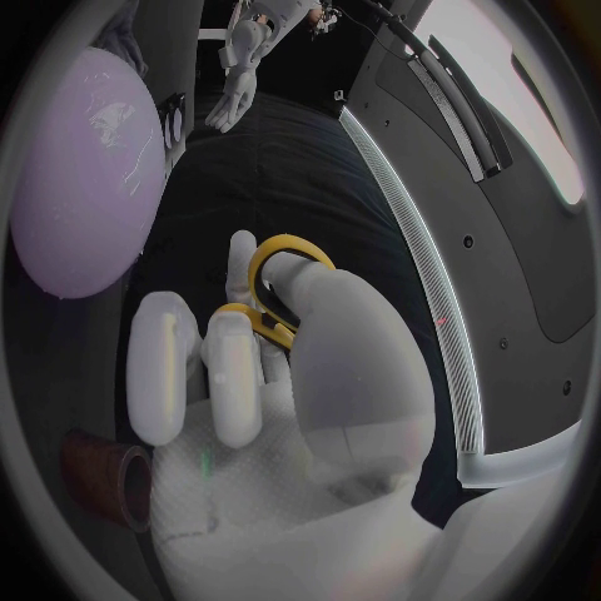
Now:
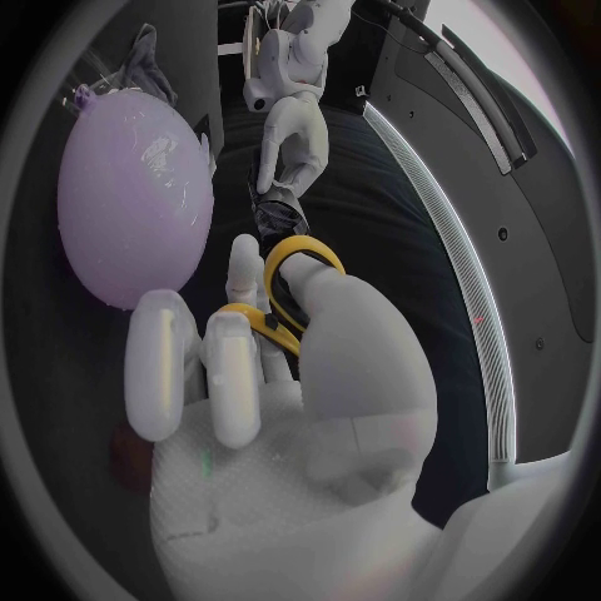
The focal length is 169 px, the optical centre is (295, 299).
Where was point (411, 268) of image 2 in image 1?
[376, 269]
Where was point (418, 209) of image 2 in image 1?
[386, 214]
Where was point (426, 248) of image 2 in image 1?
[392, 251]
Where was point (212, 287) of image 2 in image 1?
[172, 279]
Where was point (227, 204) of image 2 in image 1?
[193, 193]
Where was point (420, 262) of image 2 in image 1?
[385, 264]
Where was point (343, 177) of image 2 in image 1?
[314, 176]
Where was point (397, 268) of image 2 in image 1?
[363, 268]
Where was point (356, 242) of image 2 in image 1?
[323, 240]
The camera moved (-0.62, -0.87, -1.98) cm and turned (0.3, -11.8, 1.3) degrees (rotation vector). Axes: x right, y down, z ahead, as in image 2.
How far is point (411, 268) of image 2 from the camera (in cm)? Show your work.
Same point in image 1: (376, 269)
Lens distortion: too large to triangulate
Estimated depth ≈ 91.6 cm
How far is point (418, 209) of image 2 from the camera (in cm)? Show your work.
Same point in image 1: (386, 214)
Lens distortion: too large to triangulate
Estimated depth ≈ 117.9 cm
